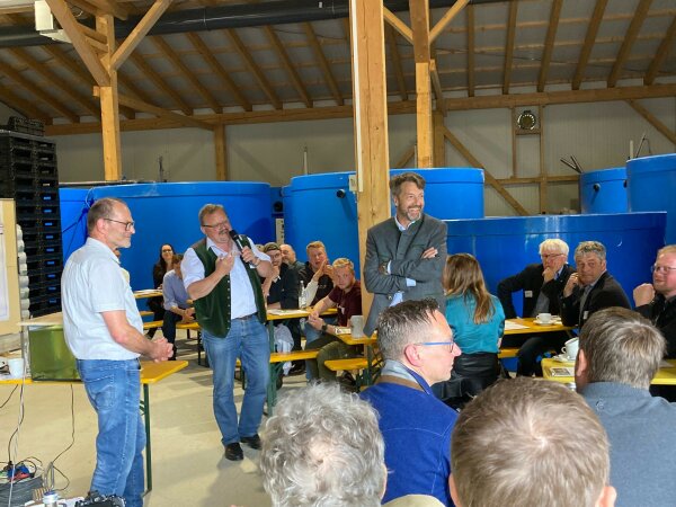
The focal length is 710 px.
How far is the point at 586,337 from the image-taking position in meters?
2.18

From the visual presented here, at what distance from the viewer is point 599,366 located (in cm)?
206

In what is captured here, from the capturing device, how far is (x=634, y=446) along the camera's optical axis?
1.76 meters

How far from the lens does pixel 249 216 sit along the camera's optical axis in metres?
11.4

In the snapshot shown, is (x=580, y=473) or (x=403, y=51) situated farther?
(x=403, y=51)

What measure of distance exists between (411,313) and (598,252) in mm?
2733

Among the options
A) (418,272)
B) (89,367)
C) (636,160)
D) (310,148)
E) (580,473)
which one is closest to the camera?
(580,473)

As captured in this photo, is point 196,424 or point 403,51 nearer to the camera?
point 196,424

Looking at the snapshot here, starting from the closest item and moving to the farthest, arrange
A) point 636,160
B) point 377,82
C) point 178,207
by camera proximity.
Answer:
point 377,82 → point 636,160 → point 178,207

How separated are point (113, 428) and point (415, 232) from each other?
6.59 ft

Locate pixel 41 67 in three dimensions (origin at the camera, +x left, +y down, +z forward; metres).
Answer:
(6.67, -4.19, 15.98)

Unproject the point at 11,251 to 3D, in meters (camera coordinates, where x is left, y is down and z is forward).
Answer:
(1.56, -0.01, 3.41)

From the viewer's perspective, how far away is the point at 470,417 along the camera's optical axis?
39.5 inches

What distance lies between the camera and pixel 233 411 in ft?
15.0

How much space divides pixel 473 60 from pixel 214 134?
6.96 metres

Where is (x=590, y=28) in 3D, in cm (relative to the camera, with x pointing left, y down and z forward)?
(-509, -452, 1430)

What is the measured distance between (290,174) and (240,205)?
23.5 feet

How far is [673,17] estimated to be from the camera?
14164 millimetres

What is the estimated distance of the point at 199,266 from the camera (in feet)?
14.5

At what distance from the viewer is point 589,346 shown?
2.13 metres

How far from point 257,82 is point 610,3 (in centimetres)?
786

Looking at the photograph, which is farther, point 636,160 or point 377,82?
point 636,160

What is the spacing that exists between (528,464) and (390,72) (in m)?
16.2
